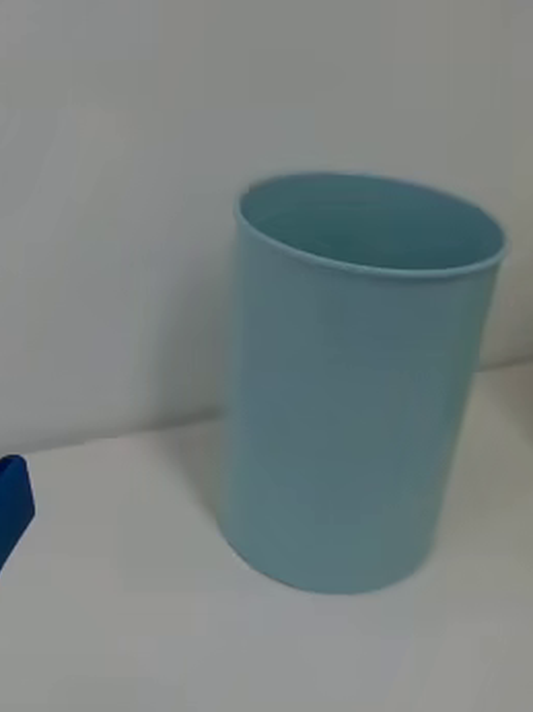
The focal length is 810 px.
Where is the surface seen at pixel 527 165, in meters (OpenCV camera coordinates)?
(0.223, -0.162, 0.660)

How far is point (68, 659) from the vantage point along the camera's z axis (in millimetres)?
474

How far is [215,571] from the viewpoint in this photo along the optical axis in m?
0.534

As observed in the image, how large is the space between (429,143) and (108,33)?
26.0 centimetres

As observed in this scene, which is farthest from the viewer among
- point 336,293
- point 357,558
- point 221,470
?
point 221,470

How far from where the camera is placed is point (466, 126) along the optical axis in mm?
617

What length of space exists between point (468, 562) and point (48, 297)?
334 millimetres

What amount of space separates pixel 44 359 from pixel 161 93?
20.2 centimetres

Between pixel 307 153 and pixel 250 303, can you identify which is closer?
pixel 250 303

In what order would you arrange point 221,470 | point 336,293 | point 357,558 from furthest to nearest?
point 221,470
point 357,558
point 336,293

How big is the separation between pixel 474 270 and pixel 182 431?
1.032 feet

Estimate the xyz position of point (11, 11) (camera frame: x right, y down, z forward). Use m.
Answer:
(-0.148, -0.199, 0.459)

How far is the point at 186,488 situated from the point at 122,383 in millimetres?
91

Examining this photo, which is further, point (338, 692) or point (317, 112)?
point (317, 112)

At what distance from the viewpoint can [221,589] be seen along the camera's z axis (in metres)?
0.523

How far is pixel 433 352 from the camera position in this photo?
43.8 cm

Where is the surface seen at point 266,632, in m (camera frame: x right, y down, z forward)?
(0.001, 0.158, 0.495)

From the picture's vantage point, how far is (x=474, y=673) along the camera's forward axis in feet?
1.566

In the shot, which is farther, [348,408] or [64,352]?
[64,352]

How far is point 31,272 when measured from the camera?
0.548m

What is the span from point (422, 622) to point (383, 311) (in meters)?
0.209

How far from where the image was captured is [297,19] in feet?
1.717

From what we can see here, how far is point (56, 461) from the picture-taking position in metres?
0.613
